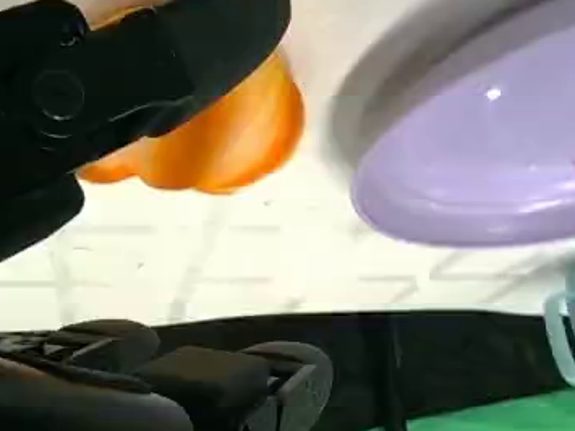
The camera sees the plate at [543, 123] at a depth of 30.7 centimetres.
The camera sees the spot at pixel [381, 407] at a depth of 80.1 centimetres.
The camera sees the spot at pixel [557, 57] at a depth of 26.3 centimetres.
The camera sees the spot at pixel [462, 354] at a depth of 86.1 centimetres.
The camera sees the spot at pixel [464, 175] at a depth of 33.6 centimetres.
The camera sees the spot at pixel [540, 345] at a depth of 88.0 centimetres.
